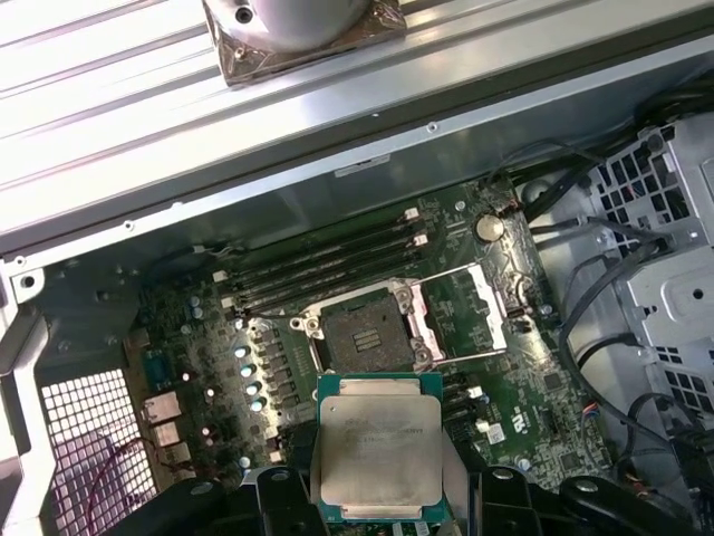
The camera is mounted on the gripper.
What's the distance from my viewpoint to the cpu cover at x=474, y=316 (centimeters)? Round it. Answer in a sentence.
It's about 33 cm away.
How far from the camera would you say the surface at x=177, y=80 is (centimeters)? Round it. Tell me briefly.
Estimated at 38 cm.
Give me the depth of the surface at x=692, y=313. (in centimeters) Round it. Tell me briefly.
Roughly 25 cm from the viewpoint.
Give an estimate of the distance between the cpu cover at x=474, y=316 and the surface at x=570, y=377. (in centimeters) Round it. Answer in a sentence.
It comes to 8 cm.
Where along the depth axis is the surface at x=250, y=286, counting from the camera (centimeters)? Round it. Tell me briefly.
Around 33 cm.
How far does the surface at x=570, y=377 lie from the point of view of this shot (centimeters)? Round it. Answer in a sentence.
The surface at x=570, y=377 sits about 33 cm away.
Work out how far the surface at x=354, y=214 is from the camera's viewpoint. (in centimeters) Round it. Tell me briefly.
Close to 33 cm.
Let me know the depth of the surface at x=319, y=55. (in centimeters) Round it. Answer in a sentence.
I'd say 37 cm.
